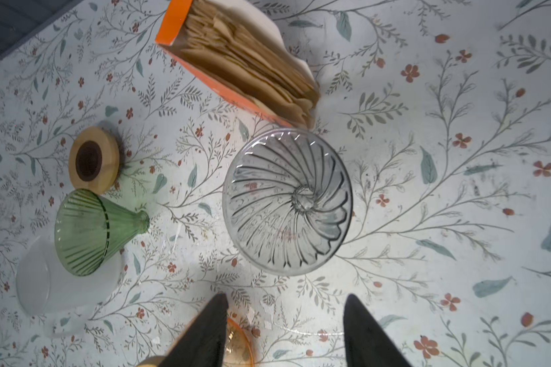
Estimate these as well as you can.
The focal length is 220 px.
> In photo terms, if a rope tied to the green dripper is pulled leftwards, does the green dripper move toward the centre or away from the centre?
Away from the centre
> If the green dripper gets towed away from the middle of the image, which side goes first, right or left?
Left
> In a horizontally flipped print of this photo, which half, right or left, should you tell a friend to check for the part of the orange filter box near (171,31)?
Right
> With the gripper at the image centre, which of its sides is more likely to bump the orange filter box near (171,31), right or left?
Left
